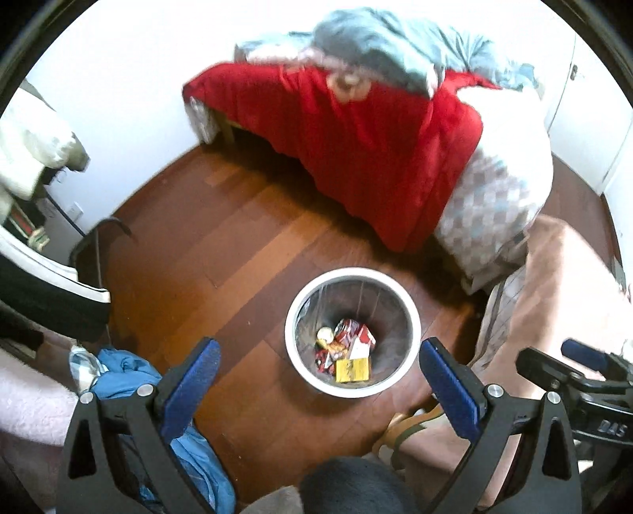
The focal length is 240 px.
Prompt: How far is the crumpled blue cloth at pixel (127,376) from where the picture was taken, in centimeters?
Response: Roughly 43.2 cm.

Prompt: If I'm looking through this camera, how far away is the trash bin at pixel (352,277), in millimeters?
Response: Roughly 486 mm.

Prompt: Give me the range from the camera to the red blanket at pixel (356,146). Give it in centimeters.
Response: Roughly 58.8 cm.

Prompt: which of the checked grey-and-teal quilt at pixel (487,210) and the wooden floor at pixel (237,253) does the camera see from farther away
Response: The wooden floor.

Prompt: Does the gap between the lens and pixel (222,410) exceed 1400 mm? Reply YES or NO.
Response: NO.

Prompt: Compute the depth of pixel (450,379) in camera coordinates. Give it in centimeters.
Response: Roughly 7.6 cm.

